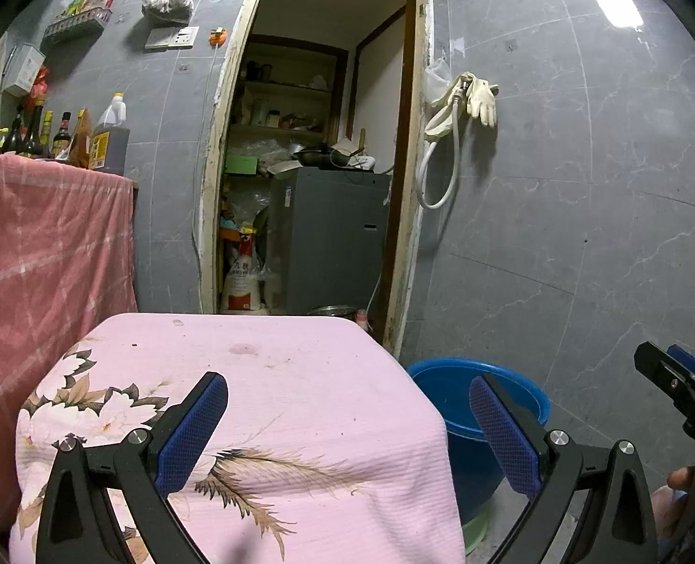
1. Estimate the true distance between the point at (339,83) and the point at (159,151). Answer in centimetres.
Approximately 179.9cm.
2. How far does the point at (493,108) lie from the point of view of this shot (centimetres)?
Approximately 72.4cm.
3. Taking depth into account, what's the distance between the point at (493,108) and the point at (140,194) (centimetres)?
Approximately 111.9cm.
4. I'm trying to tell which is farther from the camera, the point at (369,250) or the point at (140,194).
The point at (369,250).
5. Ranking the point at (339,83) and the point at (307,462) by distance from the camera, which comes out farther?
The point at (339,83).
6. Judging from the image, how far is the point at (307,462) from the point at (473,124) (centimetres)?
Approximately 110.1cm.
7. The point at (159,151) and the point at (473,124): which is further from the camera?
The point at (473,124).
